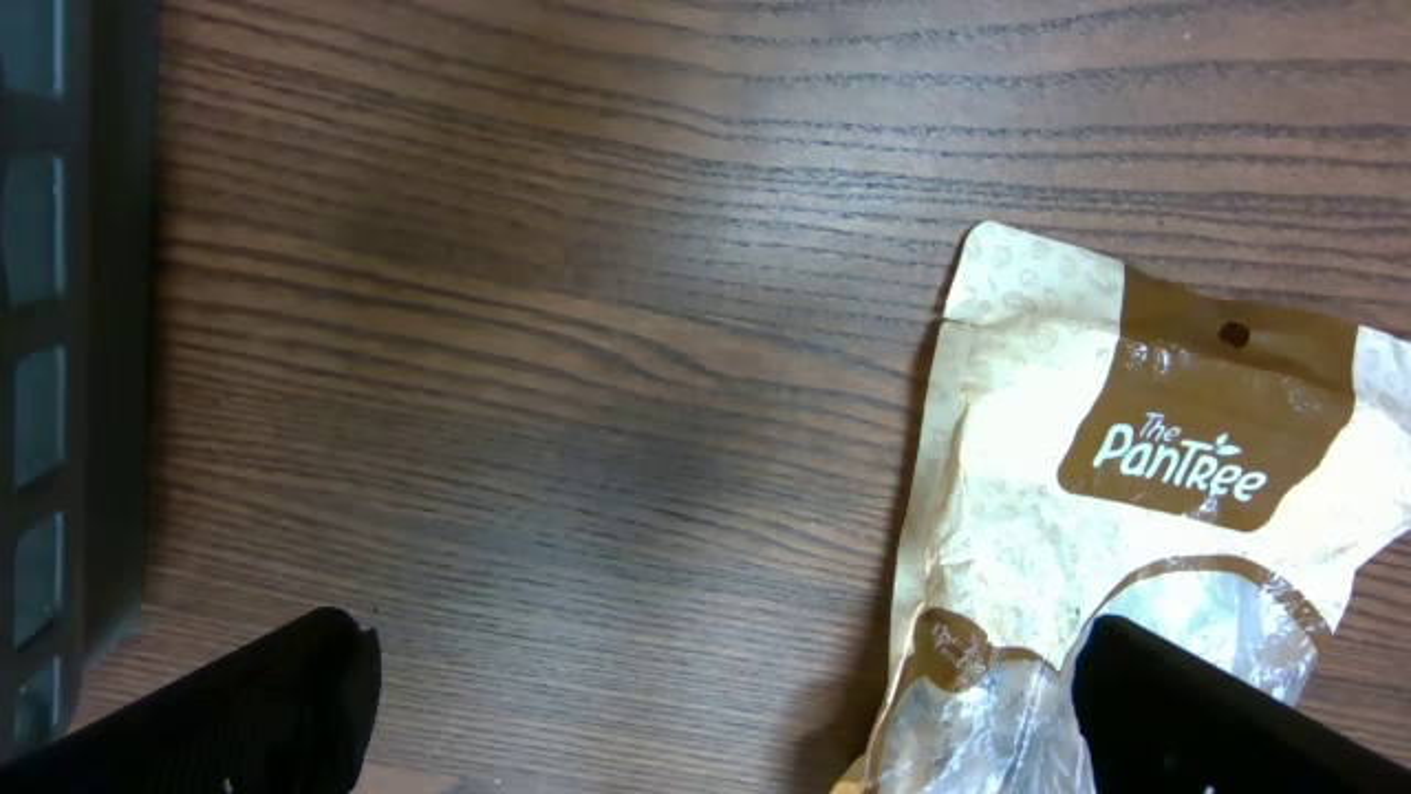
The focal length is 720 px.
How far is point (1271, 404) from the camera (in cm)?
18.9
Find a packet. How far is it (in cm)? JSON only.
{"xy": [1162, 455], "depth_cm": 19.3}
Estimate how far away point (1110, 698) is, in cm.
8.7
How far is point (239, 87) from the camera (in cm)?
17.0
